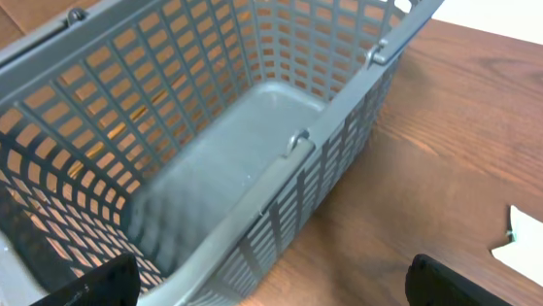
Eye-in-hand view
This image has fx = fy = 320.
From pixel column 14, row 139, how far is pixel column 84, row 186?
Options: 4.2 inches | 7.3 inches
4.2 inches
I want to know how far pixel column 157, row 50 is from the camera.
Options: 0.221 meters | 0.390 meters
0.390 meters
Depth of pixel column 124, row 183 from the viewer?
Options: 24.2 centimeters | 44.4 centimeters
44.4 centimeters
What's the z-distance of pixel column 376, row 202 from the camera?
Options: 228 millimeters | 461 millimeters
461 millimeters
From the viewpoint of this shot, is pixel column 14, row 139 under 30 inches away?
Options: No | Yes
Yes
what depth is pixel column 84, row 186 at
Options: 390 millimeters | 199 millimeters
390 millimeters
